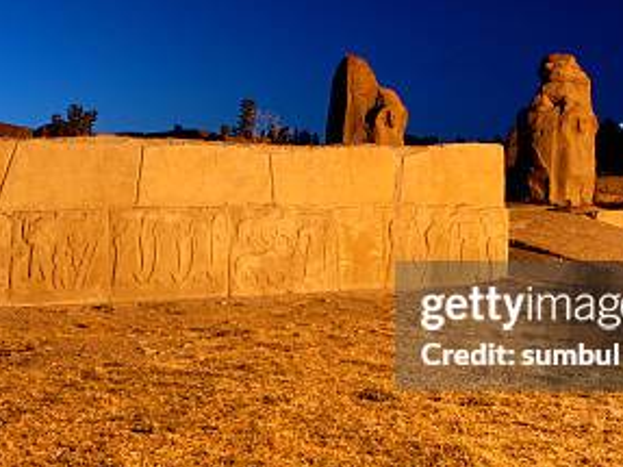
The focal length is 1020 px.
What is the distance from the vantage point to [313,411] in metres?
4.79

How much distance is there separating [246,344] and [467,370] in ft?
4.62

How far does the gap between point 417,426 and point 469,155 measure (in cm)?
580

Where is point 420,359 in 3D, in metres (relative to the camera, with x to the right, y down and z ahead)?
(0.65, 0.75, 6.20)

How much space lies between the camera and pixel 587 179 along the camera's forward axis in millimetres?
17464

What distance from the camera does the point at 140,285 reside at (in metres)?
8.26

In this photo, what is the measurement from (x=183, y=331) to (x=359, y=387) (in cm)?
193

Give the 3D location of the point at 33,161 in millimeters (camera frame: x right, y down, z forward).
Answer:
(-2191, -564, 7932)

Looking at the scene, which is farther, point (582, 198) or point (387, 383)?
point (582, 198)

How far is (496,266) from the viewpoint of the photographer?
33.3ft

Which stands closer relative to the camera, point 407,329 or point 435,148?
point 407,329

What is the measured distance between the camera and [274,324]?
726cm

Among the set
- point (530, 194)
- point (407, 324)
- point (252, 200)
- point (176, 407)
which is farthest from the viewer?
point (530, 194)

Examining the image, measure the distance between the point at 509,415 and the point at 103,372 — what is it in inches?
84.8

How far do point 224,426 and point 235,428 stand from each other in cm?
6

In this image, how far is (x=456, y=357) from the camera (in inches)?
250

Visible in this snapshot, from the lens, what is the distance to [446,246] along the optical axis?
32.2 ft

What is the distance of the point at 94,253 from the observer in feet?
26.5

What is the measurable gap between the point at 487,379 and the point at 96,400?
2178 mm

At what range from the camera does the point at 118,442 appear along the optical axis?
417 centimetres

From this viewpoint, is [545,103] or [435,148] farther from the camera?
[545,103]

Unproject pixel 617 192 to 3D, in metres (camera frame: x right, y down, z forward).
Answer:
(6.31, -0.86, 21.22)

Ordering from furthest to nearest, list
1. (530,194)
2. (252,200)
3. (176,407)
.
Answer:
(530,194), (252,200), (176,407)
